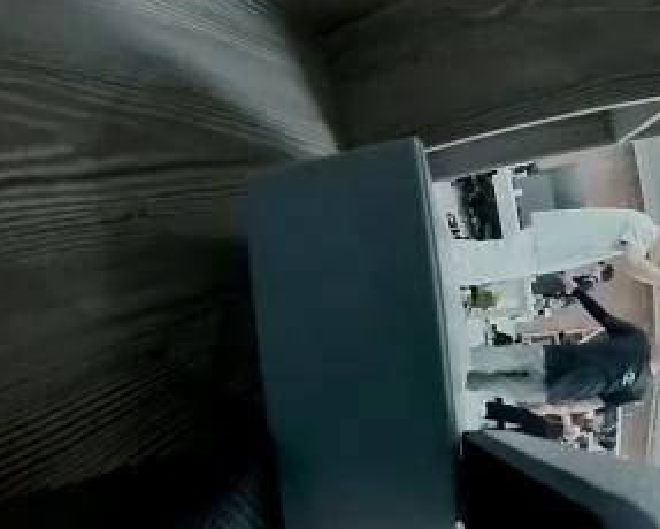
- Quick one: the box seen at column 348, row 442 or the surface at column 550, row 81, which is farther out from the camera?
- The surface at column 550, row 81
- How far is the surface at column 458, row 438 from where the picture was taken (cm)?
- Approx. 8.1 cm
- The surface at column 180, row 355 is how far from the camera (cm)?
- Approx. 12.5 cm
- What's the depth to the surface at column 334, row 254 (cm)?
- Approx. 9.0 cm
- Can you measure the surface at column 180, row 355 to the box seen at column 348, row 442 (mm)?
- Approx. 73 mm
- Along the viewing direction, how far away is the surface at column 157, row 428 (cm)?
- Approx. 11.1 cm
